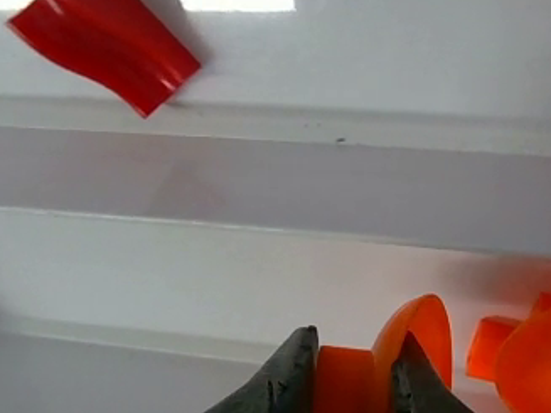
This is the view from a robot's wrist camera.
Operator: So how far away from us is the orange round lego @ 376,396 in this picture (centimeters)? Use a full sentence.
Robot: Relative to the camera, the orange round lego @ 376,396 sits at a depth of 12.3 cm.
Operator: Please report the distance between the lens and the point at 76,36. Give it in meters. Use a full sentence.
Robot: The point at 76,36 sits 0.149 m from the camera.
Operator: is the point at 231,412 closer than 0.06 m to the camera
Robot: No.
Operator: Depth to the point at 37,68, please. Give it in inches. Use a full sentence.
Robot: The point at 37,68 lies at roughly 6.8 in from the camera.
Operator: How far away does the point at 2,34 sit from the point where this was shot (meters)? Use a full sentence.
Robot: The distance from the camera to the point at 2,34 is 0.170 m.
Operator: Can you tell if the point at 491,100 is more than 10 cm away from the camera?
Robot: Yes.
